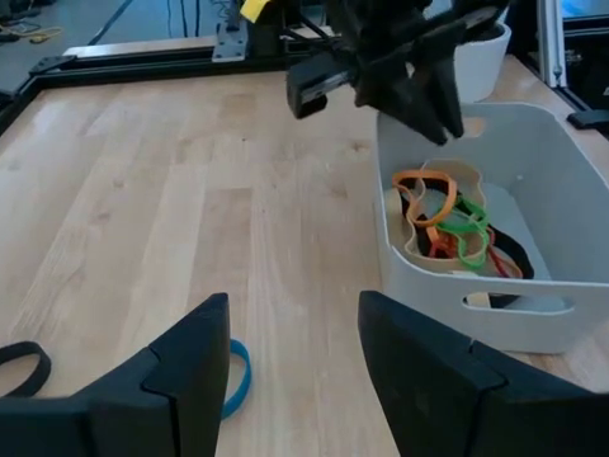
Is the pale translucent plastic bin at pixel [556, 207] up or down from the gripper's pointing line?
down
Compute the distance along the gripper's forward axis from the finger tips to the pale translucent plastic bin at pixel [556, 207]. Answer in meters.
0.198
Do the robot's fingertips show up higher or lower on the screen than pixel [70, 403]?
higher
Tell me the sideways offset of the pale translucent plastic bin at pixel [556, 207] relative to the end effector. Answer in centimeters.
21.7 to the right
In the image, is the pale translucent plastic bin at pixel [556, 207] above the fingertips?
yes
